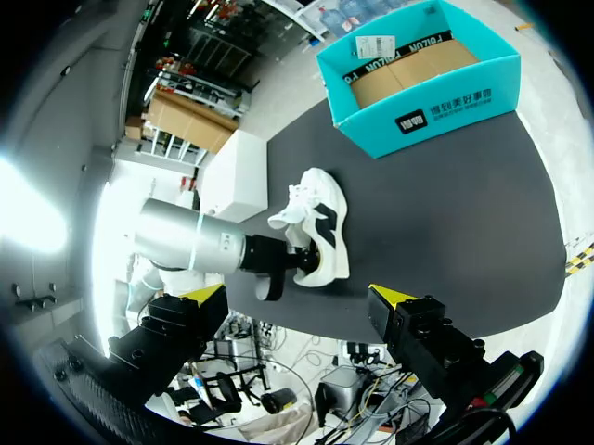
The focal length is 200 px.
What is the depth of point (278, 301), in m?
0.584
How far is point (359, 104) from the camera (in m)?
0.448
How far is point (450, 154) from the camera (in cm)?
28.7
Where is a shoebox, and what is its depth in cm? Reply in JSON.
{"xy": [423, 71], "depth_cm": 31.3}
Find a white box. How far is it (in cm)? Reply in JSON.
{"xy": [234, 195], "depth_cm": 60.1}
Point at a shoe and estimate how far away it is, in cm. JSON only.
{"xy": [314, 213], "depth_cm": 41.6}
